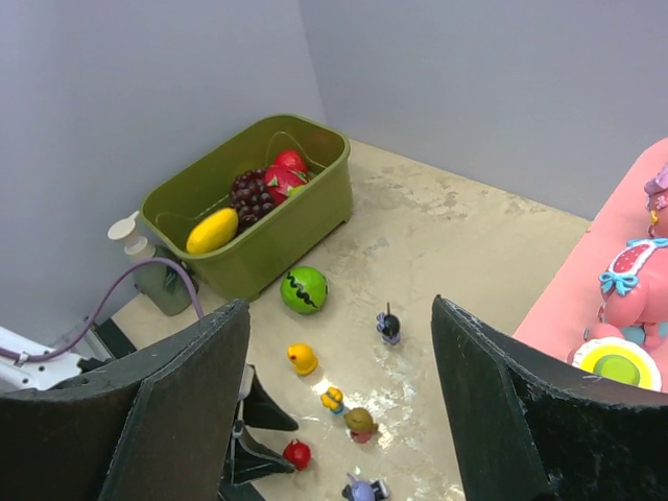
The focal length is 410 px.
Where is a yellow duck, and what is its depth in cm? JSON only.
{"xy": [303, 357], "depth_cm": 63.0}
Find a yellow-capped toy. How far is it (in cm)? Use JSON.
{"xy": [332, 397], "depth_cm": 57.6}
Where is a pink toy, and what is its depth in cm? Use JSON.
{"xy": [634, 282], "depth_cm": 20.1}
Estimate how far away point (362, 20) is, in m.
0.810
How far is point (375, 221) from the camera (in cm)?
85.8
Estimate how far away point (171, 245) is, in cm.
67.6
